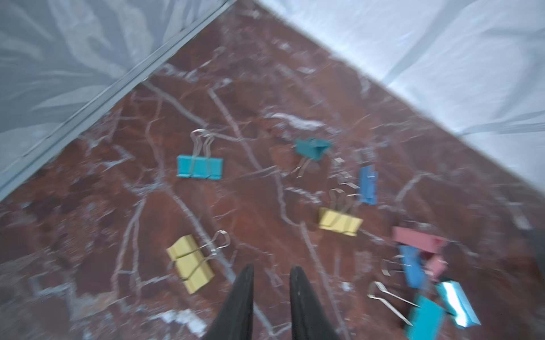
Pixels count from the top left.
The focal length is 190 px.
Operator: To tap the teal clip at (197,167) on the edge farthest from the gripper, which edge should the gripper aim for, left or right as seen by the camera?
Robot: left
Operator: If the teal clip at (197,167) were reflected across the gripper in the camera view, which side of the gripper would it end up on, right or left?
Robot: right
